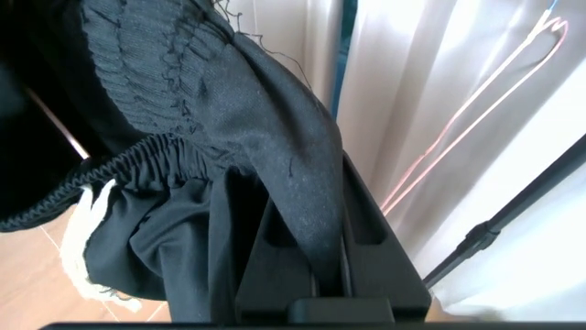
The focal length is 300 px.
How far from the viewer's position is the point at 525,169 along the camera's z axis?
1.860ft

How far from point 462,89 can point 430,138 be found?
150mm

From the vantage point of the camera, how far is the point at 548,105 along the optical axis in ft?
1.52

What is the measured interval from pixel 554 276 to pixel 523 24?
70.3 centimetres

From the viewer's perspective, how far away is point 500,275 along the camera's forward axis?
0.88 m

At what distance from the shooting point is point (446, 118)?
60.7cm

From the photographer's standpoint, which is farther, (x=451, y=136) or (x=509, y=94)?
(x=451, y=136)

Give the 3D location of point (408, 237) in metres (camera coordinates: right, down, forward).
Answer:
(0.404, 0.253, 1.029)

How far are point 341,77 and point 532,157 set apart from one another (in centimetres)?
41.8

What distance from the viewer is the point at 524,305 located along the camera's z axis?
0.90 meters

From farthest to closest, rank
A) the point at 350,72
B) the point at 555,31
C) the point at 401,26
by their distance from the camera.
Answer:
1. the point at 350,72
2. the point at 401,26
3. the point at 555,31

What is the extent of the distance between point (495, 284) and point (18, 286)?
1.76 metres

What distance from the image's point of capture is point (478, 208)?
2.369 ft

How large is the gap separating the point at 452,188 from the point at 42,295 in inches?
60.06

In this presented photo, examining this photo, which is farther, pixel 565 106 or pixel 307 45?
pixel 307 45

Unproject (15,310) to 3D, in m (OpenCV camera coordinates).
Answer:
(-1.069, 0.555, 1.106)

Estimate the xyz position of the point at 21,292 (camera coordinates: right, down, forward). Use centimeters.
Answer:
(-108.3, 50.6, 114.6)

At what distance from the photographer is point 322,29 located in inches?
24.33

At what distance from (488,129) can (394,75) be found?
211mm

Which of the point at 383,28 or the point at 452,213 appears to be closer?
the point at 383,28

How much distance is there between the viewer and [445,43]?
50.1 centimetres

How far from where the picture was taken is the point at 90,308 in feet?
3.68

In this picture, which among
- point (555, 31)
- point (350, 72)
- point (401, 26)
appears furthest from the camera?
point (350, 72)
